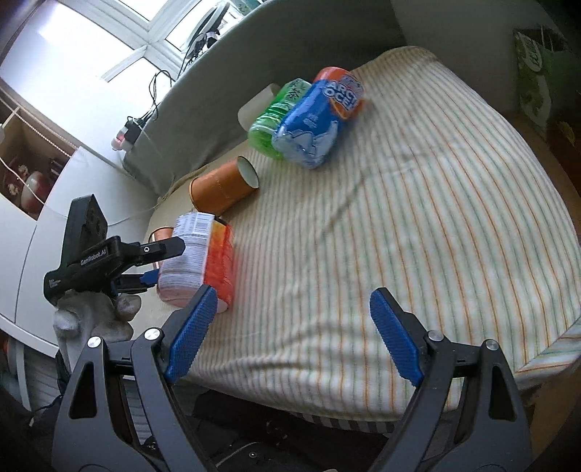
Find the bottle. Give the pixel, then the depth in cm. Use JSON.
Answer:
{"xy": [198, 254], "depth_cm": 21.0}

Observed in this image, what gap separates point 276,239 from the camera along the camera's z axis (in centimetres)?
24.0

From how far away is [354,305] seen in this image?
0.156 meters

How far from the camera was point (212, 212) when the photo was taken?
0.306m

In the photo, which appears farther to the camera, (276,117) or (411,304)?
(276,117)

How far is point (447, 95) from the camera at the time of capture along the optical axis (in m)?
0.167

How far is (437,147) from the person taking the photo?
0.161 metres

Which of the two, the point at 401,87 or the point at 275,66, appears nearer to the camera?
the point at 401,87

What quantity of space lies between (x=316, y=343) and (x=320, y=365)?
0.71 inches

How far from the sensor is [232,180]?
0.917 feet

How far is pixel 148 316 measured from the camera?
1.250ft

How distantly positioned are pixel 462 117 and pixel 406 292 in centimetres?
17.6

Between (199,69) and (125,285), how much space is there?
40.4 centimetres

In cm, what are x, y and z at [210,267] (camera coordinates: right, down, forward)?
(-8.1, 3.7, 21.2)

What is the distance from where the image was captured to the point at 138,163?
21.94 inches

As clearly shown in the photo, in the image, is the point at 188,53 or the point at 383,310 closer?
the point at 383,310

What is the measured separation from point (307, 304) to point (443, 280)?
11.0cm

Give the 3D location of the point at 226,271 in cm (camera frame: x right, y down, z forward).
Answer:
(-7.0, 4.5, 23.0)
